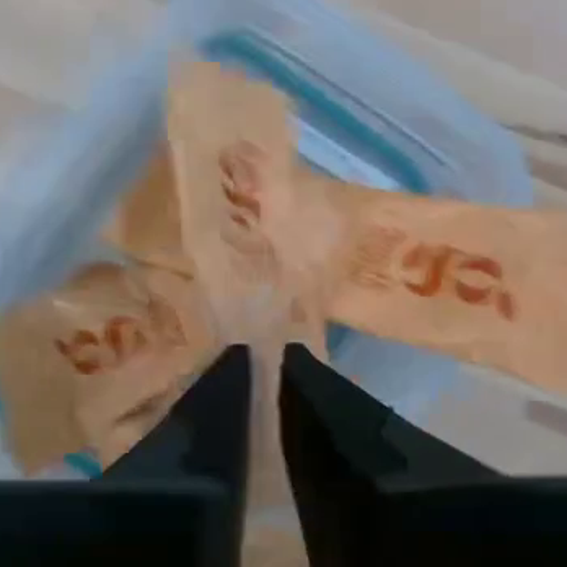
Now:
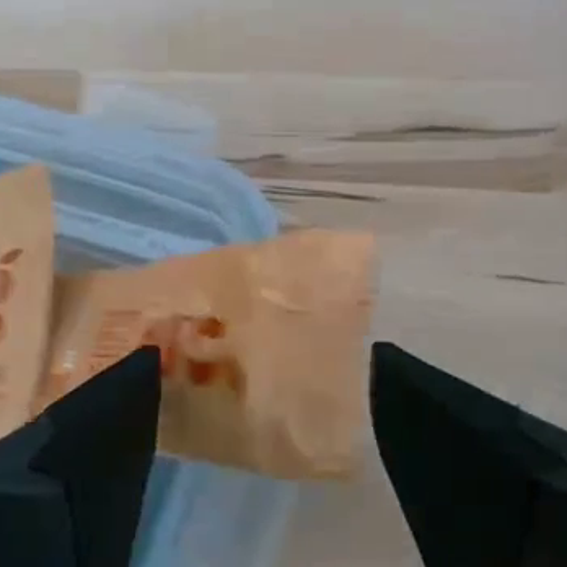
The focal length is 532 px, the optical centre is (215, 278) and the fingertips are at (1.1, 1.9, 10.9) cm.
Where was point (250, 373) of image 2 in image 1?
[522, 308]
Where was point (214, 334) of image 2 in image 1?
[487, 272]
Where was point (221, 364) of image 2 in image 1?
[494, 294]
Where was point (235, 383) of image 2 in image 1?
[507, 310]
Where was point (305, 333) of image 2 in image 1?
out of view
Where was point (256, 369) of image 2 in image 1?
[528, 306]
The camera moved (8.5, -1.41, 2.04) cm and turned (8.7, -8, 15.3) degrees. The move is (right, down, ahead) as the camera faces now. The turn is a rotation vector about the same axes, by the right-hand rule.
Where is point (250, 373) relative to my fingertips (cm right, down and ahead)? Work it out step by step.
In image 1: (522, 308)
Lens distortion: small
Without the rotation = (522, 308) rotated by (-8.7, 8, -15.3) degrees = (641, 294)
Parallax in x = 641 - 250 = 391 px
Pixels from centre = 641 - 215 = 426 px
Depth = (focal length · move right - pixels from centre · move ahead) / parallax = (532 · 8.5 - 426 · 2.04) / 391 = (4522 - 869.04) / 391 = 3652.96 / 391 = 9.3 cm
Right of the camera = (x - centre x) · depth / focal length = (250 - 215) · 9.3 / 532 = 0.6 cm
Down from the camera = (y - centre y) · depth / focal length = (373 - 278) · 9.3 / 532 = 1.7 cm
Offset = (right, down, depth) - fingertips = (0.6, 1.7, 9.3) - (1.1, 1.9, 10.9) = (-0.5, -0.2, -1.6) cm
Between the fingers? yes
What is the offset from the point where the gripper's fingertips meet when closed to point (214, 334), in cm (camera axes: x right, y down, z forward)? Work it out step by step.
In image 1: (487, 272)
Lens distortion: small
Without the rotation = (487, 272) rotated by (-8.7, 8, -15.3) degrees = (586, 267)
Parallax in x = 586 - 214 = 372 px
Pixels from centre = 586 - 215 = 371 px
Depth = (focal length · move right - pixels from centre · move ahead) / parallax = (532 · 8.5 - 371 · 2.04) / 372 = (4522 - 756.84) / 372 = 3765.16 / 372 = 10.1 cm
Right of the camera = (x - centre x) · depth / focal length = (214 - 215) · 10.1 / 532 = 0.0 cm
Down from the camera = (y - centre y) · depth / focal length = (334 - 278) · 10.1 / 532 = 1.1 cm
Offset = (right, down, depth) - fingertips = (0.0, 1.1, 10.1) - (1.1, 1.9, 10.9) = (-1.1, -0.8, -0.8) cm
Between the fingers? maybe
